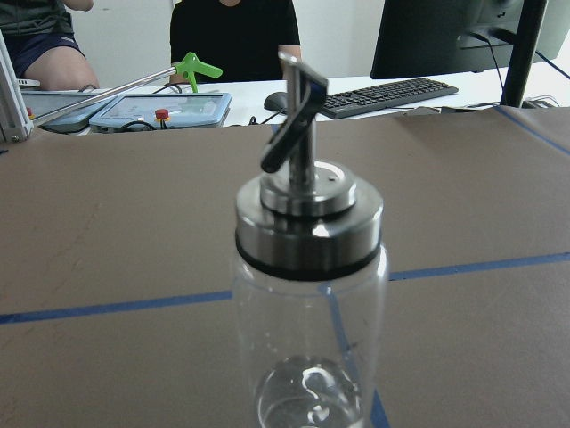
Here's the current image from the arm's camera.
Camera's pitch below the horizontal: 32 degrees
